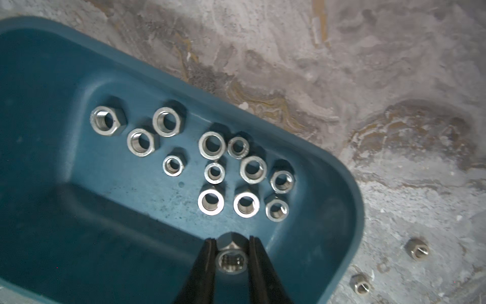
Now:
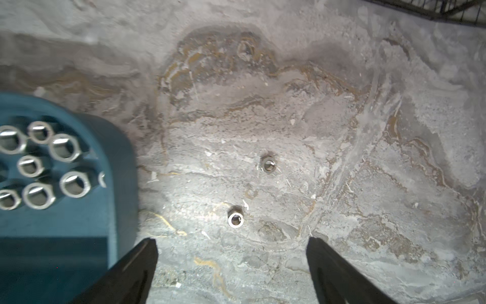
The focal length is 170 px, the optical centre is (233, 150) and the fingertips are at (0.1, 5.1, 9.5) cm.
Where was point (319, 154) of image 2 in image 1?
[468, 258]
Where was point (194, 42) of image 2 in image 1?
[403, 111]
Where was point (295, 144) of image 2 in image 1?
[450, 239]
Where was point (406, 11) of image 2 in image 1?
out of view
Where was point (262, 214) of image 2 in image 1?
[383, 291]
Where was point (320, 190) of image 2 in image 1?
[451, 291]
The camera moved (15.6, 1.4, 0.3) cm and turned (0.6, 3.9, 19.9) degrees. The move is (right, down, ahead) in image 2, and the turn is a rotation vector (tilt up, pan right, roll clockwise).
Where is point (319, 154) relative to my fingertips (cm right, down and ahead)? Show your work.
Match in image 1: (468, 258)
Lens distortion: small
Without the rotation = (468, 258) rotated by (-0.6, -3.9, -19.9) degrees = (458, 173)
Parallax in x = 458 - 319 = 139 px
Pixels from centre = 458 - 233 = 225 px
Depth = (focal length * move right - pixels from centre * move ahead) / parallax = (170 * 15.6 - 225 * 0.3) / 139 = (2652 - 67.5) / 139 = 2584.5 / 139 = 18.6 cm
Right of the camera = (x - centre x) * depth / focal length = (319 - 233) * 18.6 / 170 = 9.4 cm
Down from the camera = (y - centre y) * depth / focal length = (154 - 150) * 18.6 / 170 = 0.4 cm
Offset = (right, down, depth) - fingertips = (9.4, 0.4, 18.6) - (0.1, 5.1, 9.5) = (9.3, -4.7, 9.1) cm
If I closed now, would that point be between the fingertips? no
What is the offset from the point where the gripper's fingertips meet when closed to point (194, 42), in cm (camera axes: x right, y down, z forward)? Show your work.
Match in image 1: (403, 111)
Lens distortion: small
Without the rotation = (403, 111) rotated by (-0.6, -3.9, -19.9) degrees = (360, 65)
Parallax in x = 360 - 194 = 166 px
Pixels from centre = 360 - 233 = 127 px
Depth = (focal length * move right - pixels from centre * move ahead) / parallax = (170 * 15.6 - 127 * 0.3) / 166 = (2652 - 38.1) / 166 = 2613.9 / 166 = 15.7 cm
Right of the camera ≈ -3.5 cm
Down from the camera ≈ -9.2 cm
Offset = (right, down, depth) - fingertips = (-3.5, -9.2, 15.7) - (0.1, 5.1, 9.5) = (-3.6, -14.3, 6.2) cm
If I closed now, would that point be between the fingertips? no
